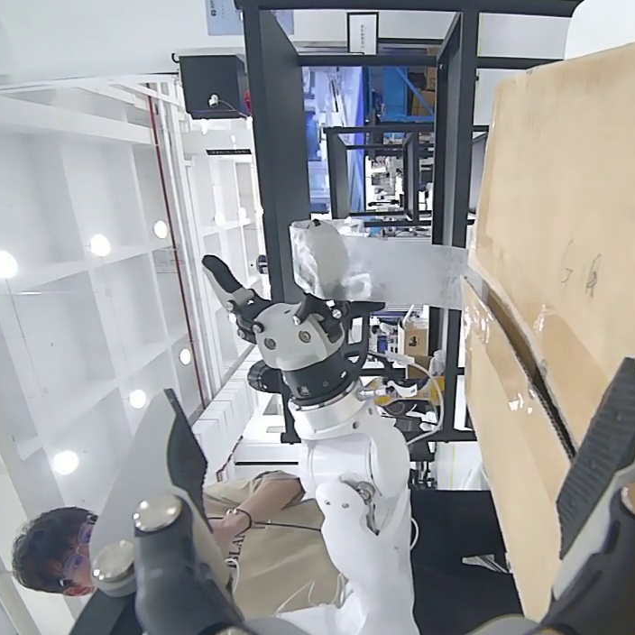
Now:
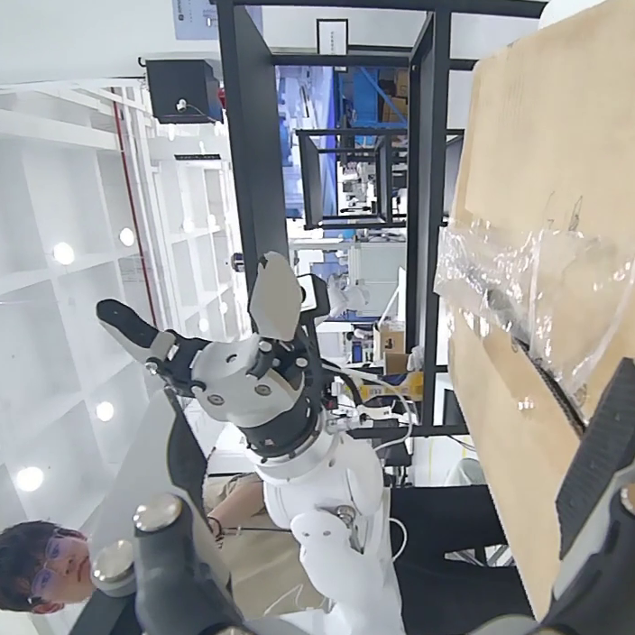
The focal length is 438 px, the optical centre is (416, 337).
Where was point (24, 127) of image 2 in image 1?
[63, 122]
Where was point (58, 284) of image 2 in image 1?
[95, 275]
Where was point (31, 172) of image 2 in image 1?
[69, 166]
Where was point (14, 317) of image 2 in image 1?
[53, 305]
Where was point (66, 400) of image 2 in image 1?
[101, 387]
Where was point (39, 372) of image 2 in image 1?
[76, 359]
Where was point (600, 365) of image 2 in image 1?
hidden
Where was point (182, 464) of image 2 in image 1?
on the gripper
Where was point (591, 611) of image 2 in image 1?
on the gripper
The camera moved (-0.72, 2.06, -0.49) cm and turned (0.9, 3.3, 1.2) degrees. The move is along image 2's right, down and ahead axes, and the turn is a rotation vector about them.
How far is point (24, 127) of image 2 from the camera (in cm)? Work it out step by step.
In image 1: (63, 122)
Lens distortion: too large to triangulate
Estimated depth: about 339.1 cm
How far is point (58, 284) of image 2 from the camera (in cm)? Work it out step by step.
In image 1: (95, 275)
Lens distortion: too large to triangulate
Estimated depth: about 378.8 cm
